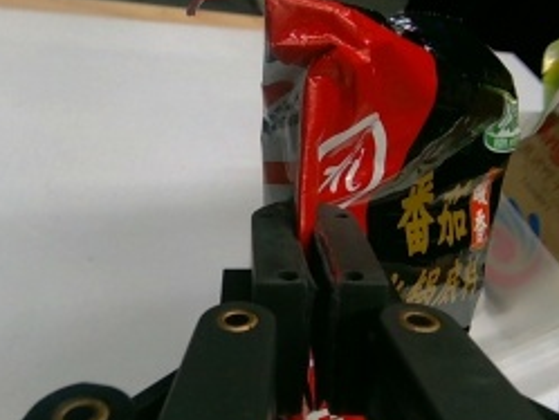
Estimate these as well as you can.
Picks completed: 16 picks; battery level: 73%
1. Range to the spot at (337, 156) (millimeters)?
About 113 millimeters
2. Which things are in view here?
Black gripper, shiny food packet, white surface, brown item, clear plastic
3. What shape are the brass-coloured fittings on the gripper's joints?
Round, like rings
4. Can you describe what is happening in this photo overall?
A black two-fingered gripper is closed on the edge of a shiny packet above a white surface. Part of a brown item and some clear plastic can be seen at the right side.
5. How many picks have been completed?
16 picks have been completed.
